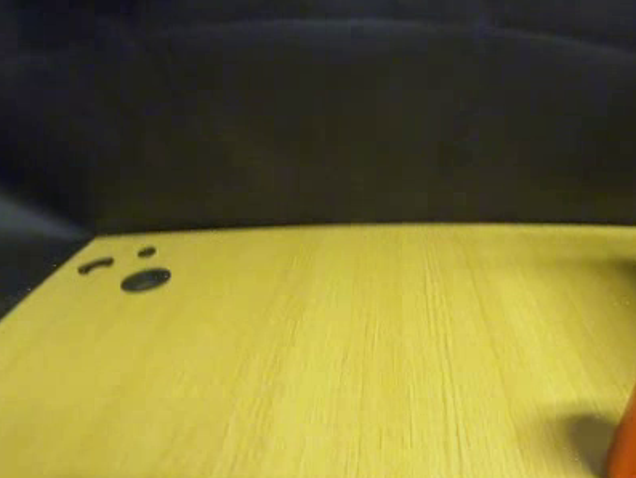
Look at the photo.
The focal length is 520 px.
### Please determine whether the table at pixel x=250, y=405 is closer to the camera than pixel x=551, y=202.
yes

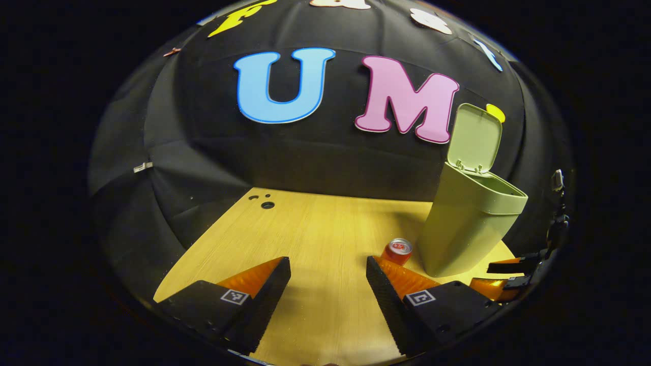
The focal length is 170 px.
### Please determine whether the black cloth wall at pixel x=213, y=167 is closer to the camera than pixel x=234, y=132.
no

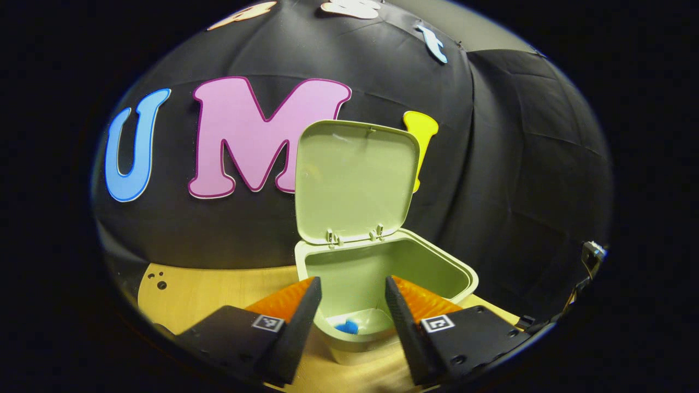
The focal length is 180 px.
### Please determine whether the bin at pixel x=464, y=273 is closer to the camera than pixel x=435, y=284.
yes

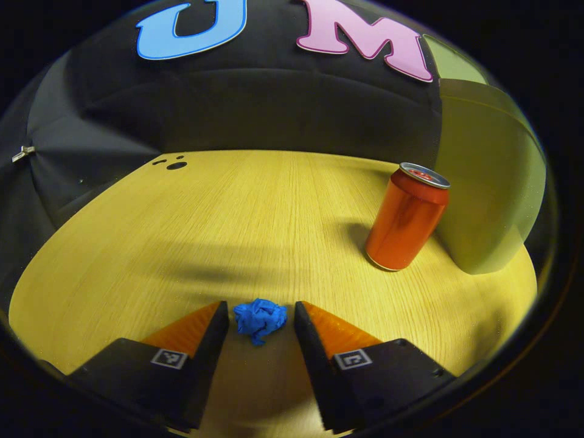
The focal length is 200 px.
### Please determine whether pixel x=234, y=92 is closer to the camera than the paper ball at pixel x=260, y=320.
no

